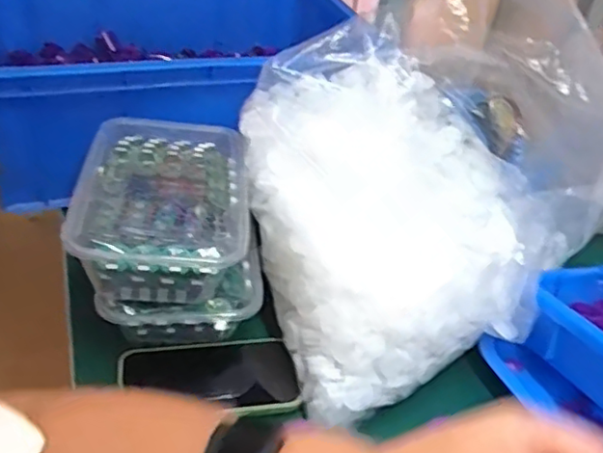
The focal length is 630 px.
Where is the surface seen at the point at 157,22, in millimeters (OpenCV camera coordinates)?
(-205, -291, 895)

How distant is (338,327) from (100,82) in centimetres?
34.1

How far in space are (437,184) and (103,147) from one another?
0.31 metres

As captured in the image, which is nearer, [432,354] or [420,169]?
[432,354]

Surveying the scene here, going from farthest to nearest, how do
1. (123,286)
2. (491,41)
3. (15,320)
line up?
(15,320) > (491,41) > (123,286)

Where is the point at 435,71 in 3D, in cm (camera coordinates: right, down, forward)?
(14.6, -16.9, 69.1)

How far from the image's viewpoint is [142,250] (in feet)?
1.61

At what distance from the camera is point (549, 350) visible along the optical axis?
0.55 metres

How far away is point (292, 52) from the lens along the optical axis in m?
0.66

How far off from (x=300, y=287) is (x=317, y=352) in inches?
2.14

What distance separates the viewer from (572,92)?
0.60 meters

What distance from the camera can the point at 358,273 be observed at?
0.51 meters

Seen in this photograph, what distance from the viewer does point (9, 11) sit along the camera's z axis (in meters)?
0.81

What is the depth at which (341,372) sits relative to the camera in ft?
1.68

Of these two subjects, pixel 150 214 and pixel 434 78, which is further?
pixel 434 78

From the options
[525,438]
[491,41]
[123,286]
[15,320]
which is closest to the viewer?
[525,438]

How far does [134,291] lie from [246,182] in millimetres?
143

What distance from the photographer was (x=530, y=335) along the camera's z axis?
0.55m

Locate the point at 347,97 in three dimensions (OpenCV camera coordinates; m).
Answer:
(0.049, -0.138, 0.674)

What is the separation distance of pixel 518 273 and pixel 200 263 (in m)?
0.27

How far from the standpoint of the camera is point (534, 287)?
53.8 cm

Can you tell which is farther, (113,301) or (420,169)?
(420,169)

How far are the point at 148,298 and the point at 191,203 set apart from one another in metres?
0.09
